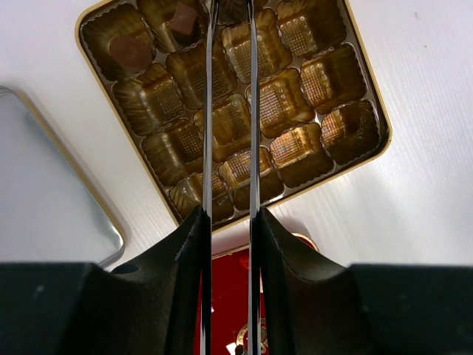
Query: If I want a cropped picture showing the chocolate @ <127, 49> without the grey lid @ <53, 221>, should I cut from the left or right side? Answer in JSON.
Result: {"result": "left"}
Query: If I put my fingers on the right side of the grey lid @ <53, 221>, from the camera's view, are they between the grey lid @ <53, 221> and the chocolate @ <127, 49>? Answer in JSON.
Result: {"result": "yes"}
